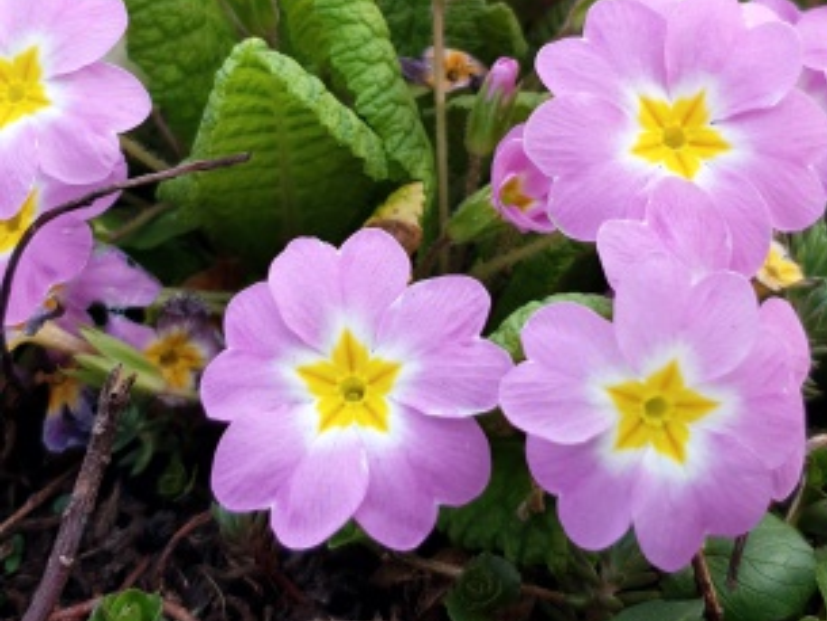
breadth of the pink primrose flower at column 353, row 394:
3.3cm
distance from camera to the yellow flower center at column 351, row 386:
25.3cm
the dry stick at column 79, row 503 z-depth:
24.7cm
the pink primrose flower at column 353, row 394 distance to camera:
25.2cm
